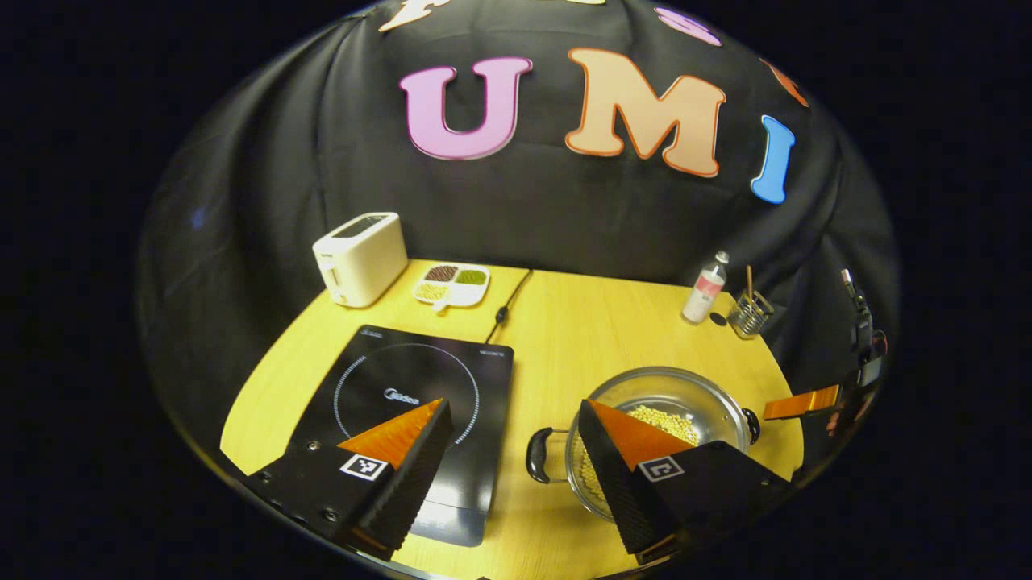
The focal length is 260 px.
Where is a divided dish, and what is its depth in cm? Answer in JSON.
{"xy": [451, 283], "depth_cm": 54.0}
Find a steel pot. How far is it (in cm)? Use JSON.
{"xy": [692, 391], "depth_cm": 26.4}
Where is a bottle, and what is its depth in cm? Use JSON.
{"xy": [705, 288], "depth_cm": 41.1}
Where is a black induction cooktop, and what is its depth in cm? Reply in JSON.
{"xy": [411, 403], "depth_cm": 27.1}
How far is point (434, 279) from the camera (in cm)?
55.1
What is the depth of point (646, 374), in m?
0.28
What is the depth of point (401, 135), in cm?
44.2
